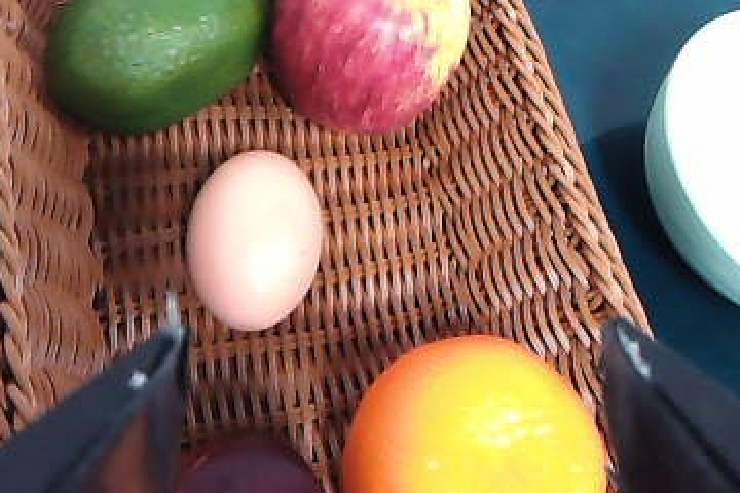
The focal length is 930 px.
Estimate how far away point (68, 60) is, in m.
0.301
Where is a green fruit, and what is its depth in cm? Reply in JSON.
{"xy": [165, 33], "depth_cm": 30.4}
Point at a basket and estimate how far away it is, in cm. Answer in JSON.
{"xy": [463, 218], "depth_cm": 35.5}
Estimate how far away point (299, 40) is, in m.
0.324
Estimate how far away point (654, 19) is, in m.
0.467
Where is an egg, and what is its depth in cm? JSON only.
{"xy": [257, 218], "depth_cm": 29.8}
